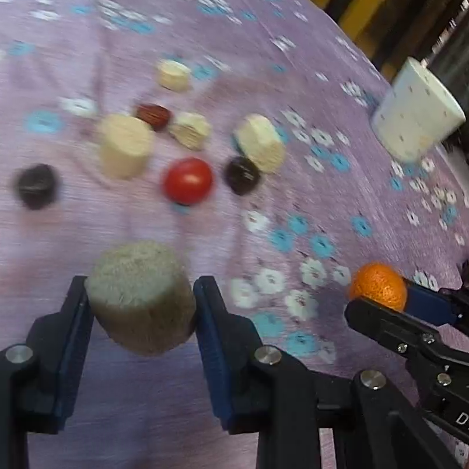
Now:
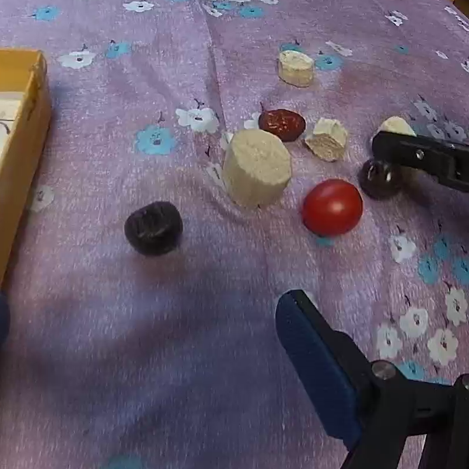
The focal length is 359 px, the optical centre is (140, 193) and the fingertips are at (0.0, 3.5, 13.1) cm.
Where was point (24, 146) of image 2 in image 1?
out of view
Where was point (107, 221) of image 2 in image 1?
out of view
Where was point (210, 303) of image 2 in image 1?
[80, 249]
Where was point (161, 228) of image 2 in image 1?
[42, 185]
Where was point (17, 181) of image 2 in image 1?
out of view
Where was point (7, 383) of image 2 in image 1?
out of view
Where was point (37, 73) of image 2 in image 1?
out of view
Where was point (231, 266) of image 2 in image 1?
[99, 222]
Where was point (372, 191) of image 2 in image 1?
[229, 173]
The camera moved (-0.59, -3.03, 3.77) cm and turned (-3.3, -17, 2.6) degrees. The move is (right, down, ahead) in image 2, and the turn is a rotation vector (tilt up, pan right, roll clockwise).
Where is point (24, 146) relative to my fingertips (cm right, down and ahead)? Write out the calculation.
Match in image 1: out of view, so can't triangulate
Estimated depth: about 17.1 cm
Right of the camera: about -5.8 cm
Down from the camera: about -2.3 cm
From the fingertips = (right, down, depth) - fingertips = (-5.8, -2.3, 17.1) - (0.0, 3.5, 13.1) = (-5.8, -5.8, 4.0) cm
Between the fingers? no
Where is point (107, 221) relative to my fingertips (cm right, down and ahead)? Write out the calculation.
Match in image 1: out of view, so can't triangulate
Estimated depth: about 17.8 cm
Right of the camera = (x - centre x) * depth / focal length = (107 - 140) * 17.8 / 359 = -1.6 cm
Down from the camera = (y - centre y) * depth / focal length = (221 - 193) * 17.8 / 359 = 1.4 cm
From the fingertips = (right, down, depth) - fingertips = (-1.6, 1.4, 17.8) - (0.0, 3.5, 13.1) = (-1.6, -2.1, 4.7) cm
Between the fingers? no
